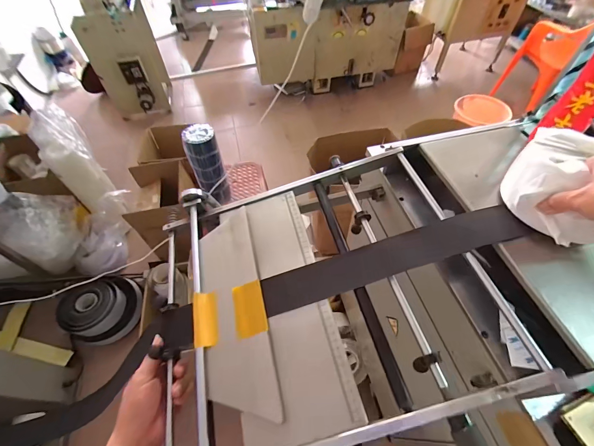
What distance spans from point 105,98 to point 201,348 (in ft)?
8.846

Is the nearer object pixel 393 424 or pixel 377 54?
pixel 393 424

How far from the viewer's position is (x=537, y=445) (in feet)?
1.134

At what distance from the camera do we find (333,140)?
127.6cm

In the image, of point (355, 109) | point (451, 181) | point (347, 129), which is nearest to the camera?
point (451, 181)

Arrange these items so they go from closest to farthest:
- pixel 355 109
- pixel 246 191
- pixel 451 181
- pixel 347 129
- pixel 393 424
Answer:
1. pixel 393 424
2. pixel 451 181
3. pixel 246 191
4. pixel 347 129
5. pixel 355 109

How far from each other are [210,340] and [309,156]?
3.166 feet

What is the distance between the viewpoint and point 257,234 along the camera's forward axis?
1.598 feet

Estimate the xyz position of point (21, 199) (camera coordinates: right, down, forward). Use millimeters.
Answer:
(-1068, -92, 1101)

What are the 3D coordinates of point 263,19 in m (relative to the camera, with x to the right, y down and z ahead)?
(-0.220, -1.326, 1.857)

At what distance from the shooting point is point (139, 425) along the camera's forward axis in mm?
352

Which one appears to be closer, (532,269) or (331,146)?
(532,269)

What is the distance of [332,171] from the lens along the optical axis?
0.532 m

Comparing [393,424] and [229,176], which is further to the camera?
[229,176]

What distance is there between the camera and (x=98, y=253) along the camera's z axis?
132.9 cm

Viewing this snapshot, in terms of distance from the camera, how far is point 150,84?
199.6 centimetres

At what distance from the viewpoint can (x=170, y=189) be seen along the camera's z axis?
1322 millimetres

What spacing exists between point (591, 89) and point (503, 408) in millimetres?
482

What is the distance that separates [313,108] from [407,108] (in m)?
0.733

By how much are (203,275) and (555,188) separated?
0.501 m

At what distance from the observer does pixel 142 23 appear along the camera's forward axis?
1.888 m

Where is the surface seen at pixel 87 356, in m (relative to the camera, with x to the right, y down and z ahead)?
(-0.847, 0.538, 1.148)

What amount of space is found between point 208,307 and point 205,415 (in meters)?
0.134
